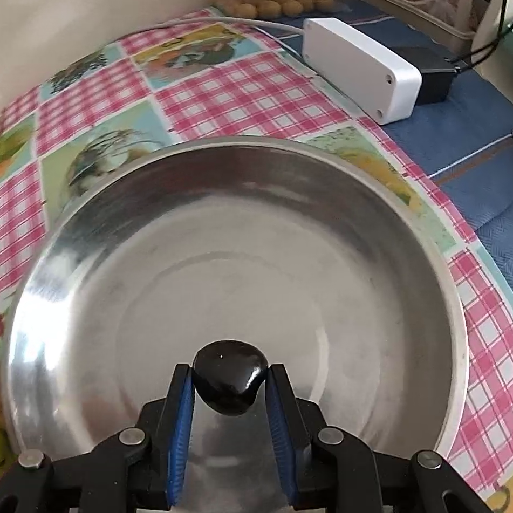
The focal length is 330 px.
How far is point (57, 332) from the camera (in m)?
0.180
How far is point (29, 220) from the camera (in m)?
0.233
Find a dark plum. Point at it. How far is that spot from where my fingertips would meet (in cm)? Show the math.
Where the fingertips would meet: pixel (228, 381), depth ≈ 12.9 cm
Dark plum: pixel (228, 384), depth ≈ 11.1 cm
Forward = object depth - fingertip depth = 11.1 - 12.9 = -1.8 cm
Right of the fingertips ≈ 0.0 cm
Down from the fingertips ≈ -0.4 cm
Total distance = √(forward² + right² + down²) = √((-1.8)² + 0.0² + (-0.4)²) = 1.8 cm
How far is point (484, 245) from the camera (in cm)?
16.0
